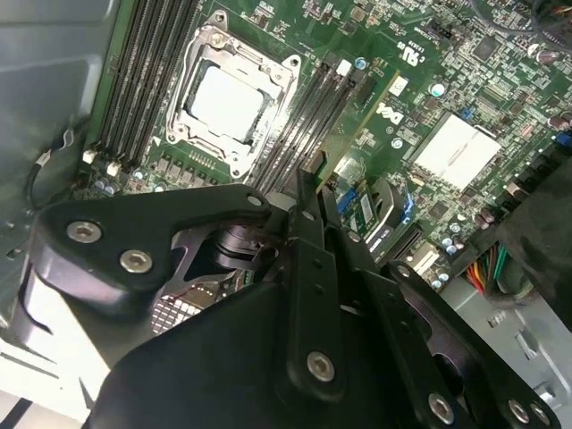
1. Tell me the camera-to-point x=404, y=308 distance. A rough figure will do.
about 9 cm
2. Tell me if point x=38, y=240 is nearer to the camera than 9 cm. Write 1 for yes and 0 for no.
1
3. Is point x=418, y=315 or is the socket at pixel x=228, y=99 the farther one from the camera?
the socket at pixel x=228, y=99
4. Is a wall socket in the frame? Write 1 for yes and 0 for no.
0
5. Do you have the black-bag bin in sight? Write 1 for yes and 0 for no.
0
